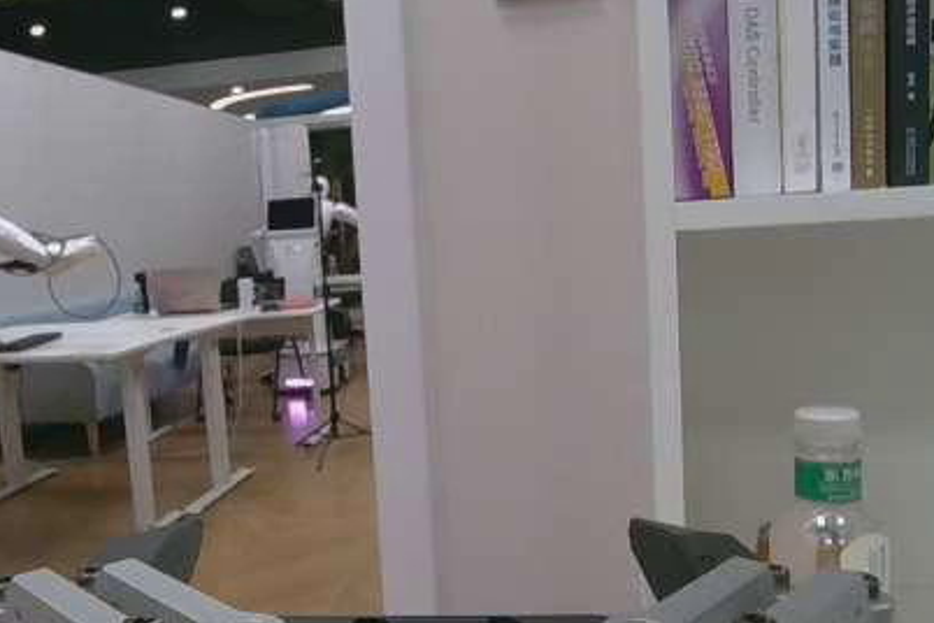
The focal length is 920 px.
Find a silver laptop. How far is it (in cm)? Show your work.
Location: (189, 289)
Endpoints: (149, 291), (219, 291)
Size in the image = 219 - 149 = 70 px
Actual size ~ 34.1 cm
Distance from the camera = focal length * actual size / size in the image = 920 * 34.1 / 70 = 448.2 cm
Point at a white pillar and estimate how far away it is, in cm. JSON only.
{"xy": [514, 196], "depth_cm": 83.0}
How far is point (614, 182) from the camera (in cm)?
80.8
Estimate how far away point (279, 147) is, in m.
5.921
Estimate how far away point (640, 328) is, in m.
0.816
